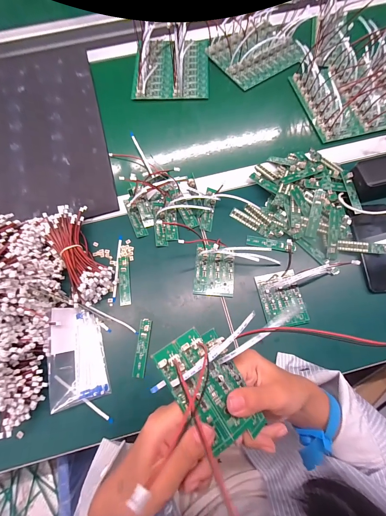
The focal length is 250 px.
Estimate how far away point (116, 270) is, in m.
0.432
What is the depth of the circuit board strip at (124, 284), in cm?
42.5
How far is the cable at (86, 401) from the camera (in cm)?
36.6
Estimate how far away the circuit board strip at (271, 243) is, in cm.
43.4
